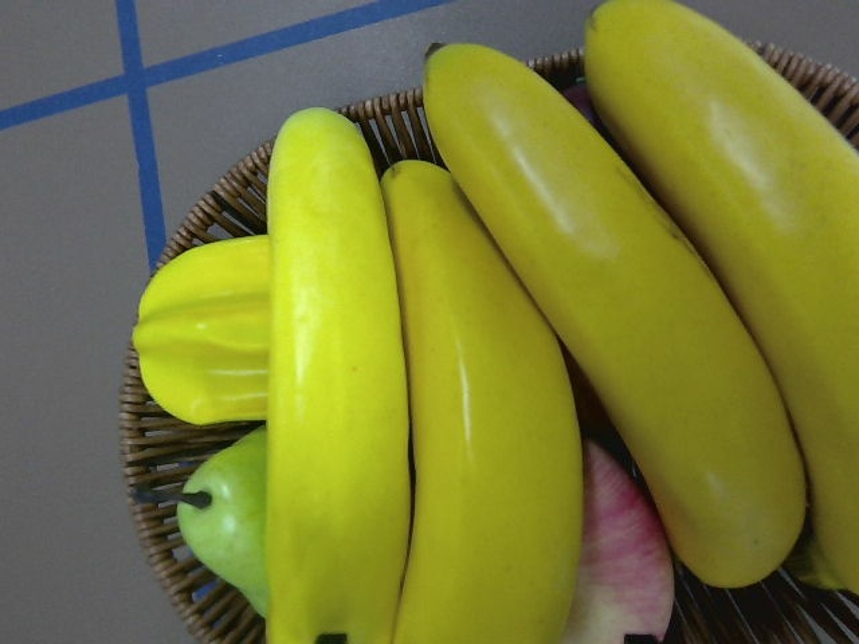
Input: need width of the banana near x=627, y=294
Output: approximately 1.5 in
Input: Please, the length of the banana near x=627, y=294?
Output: approximately 6.2 in
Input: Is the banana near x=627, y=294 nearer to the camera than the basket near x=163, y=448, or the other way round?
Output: the banana
